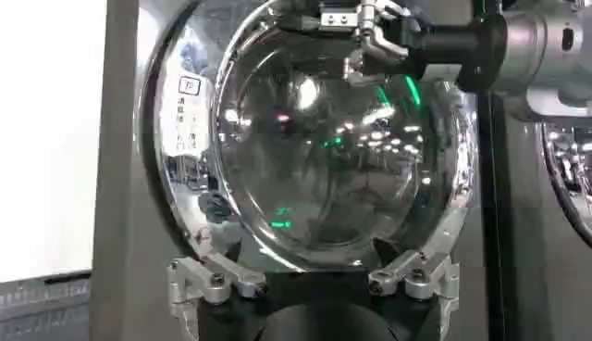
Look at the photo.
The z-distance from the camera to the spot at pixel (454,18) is 23.6 inches.
